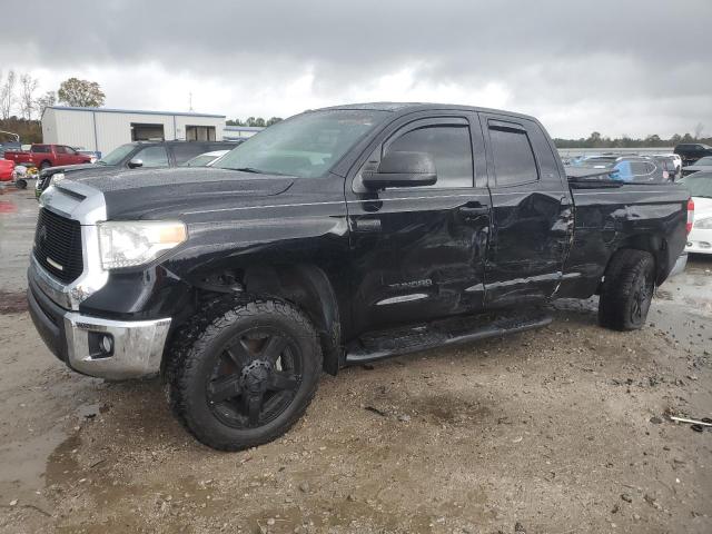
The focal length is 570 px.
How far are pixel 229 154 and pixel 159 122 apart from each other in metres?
39.6

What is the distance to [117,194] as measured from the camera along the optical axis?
273cm

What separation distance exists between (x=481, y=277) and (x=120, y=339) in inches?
91.8

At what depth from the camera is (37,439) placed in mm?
3176

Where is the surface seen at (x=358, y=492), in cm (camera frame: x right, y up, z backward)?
(1, -109, -276)

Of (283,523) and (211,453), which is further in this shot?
(211,453)

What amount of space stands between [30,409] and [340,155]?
247 centimetres

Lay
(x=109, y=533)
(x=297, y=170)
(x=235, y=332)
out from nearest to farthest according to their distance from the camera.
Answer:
1. (x=109, y=533)
2. (x=235, y=332)
3. (x=297, y=170)

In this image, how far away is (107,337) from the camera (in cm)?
264

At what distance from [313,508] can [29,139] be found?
72408 millimetres

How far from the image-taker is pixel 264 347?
9.94 ft

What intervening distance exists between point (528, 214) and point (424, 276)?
3.44 ft

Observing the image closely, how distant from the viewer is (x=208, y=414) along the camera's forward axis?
2867 mm

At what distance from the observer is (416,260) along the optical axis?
139 inches

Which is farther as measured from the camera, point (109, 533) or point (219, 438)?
point (219, 438)

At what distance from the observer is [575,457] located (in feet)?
10.3

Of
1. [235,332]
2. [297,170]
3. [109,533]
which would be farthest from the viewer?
[297,170]

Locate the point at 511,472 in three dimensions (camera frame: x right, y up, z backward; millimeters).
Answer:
(809, -1070, -2967)

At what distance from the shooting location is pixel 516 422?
352 centimetres

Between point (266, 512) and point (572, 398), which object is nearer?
point (266, 512)

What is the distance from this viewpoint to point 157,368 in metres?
2.76

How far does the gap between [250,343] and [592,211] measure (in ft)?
9.95

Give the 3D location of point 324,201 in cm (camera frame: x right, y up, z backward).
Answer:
(-18, 36, -315)
